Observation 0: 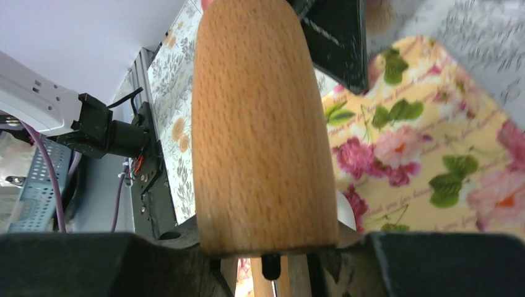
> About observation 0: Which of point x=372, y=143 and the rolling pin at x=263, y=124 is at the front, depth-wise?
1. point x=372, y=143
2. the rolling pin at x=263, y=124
2.
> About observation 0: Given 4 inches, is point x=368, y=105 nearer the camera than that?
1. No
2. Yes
1.
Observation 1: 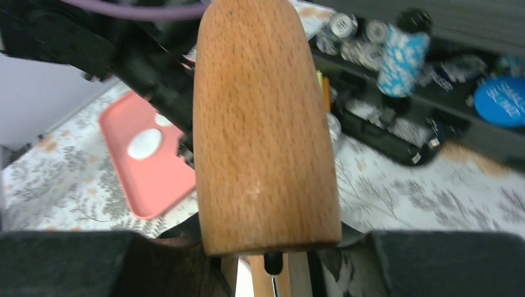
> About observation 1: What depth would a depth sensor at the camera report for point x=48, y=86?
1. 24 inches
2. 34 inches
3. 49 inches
1.
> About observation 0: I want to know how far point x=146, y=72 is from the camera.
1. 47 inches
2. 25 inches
2.
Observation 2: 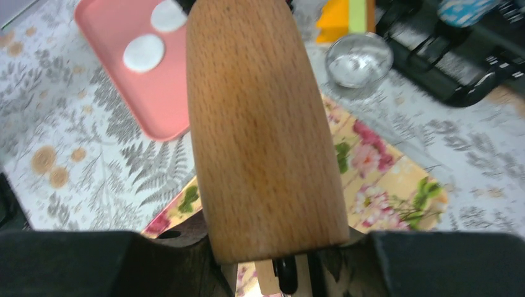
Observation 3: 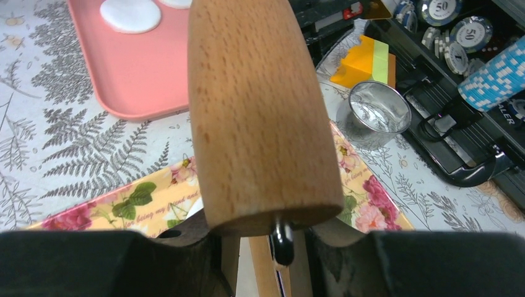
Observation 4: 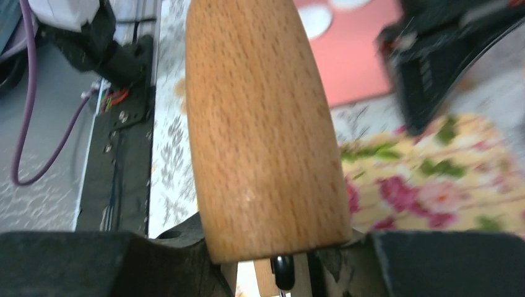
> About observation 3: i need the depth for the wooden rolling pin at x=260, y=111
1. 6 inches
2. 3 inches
2.
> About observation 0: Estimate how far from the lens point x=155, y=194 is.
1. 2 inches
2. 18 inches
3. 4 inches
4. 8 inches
2.
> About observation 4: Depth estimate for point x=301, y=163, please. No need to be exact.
3 inches
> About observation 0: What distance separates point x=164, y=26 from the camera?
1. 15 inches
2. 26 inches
2.
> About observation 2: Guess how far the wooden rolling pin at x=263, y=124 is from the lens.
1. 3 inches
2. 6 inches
1.
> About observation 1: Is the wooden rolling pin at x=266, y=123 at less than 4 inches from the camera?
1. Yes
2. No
1.
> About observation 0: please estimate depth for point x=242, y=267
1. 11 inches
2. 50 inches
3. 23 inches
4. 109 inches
1.
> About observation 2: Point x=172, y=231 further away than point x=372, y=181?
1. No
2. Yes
1.
